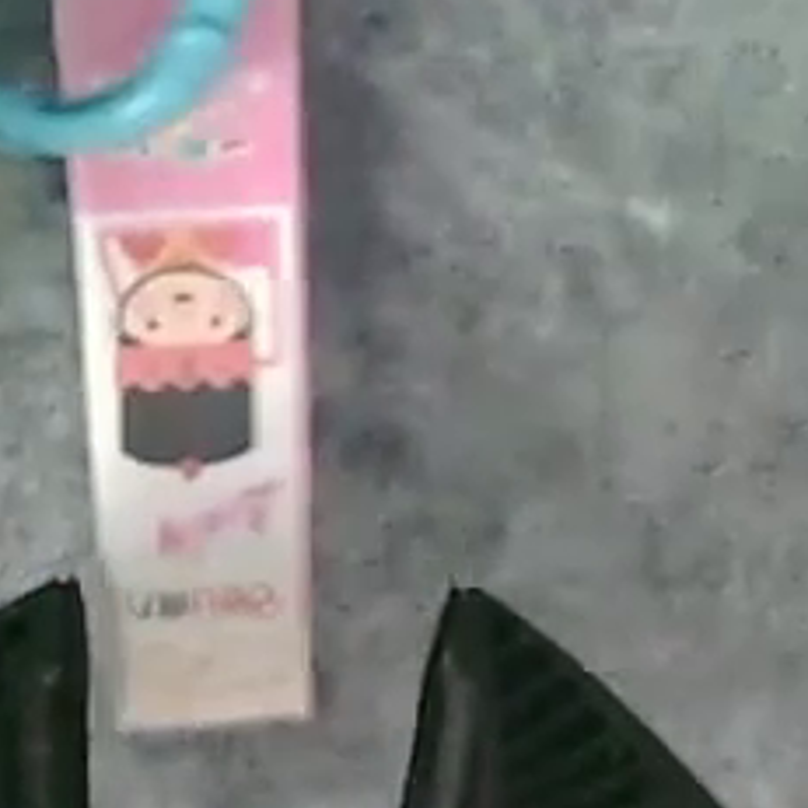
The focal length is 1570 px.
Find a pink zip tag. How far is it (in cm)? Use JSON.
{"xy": [187, 218], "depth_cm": 11.9}
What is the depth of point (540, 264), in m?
0.14
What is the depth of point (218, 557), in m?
0.13
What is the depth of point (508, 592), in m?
0.14
